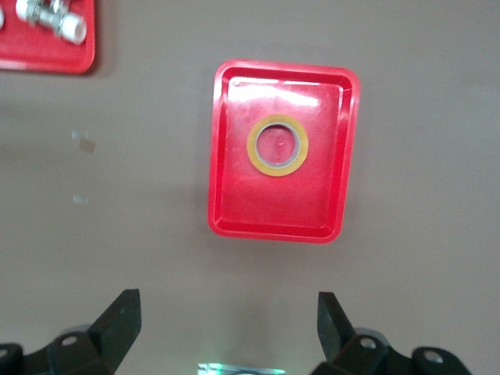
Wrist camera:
end effector lateral offset to the tape at (280, 169): 70mm to the right
Own-frame vertical gripper shift toward the tape at (280, 169): Up
estimated depth of the tape at (280, 169): 590mm
